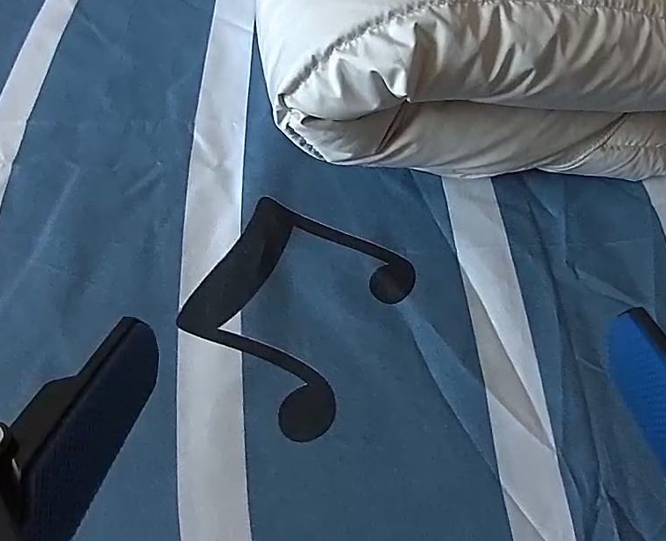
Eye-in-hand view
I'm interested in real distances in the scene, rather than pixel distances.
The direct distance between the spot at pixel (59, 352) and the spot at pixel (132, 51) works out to 0.18 meters.
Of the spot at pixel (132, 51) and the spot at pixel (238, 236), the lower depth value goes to the spot at pixel (238, 236).
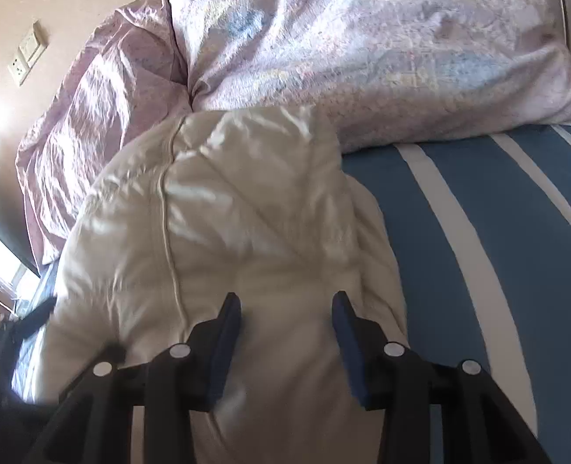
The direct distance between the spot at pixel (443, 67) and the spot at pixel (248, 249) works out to 0.26 meters.
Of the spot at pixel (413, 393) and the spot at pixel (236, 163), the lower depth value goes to the spot at pixel (413, 393).
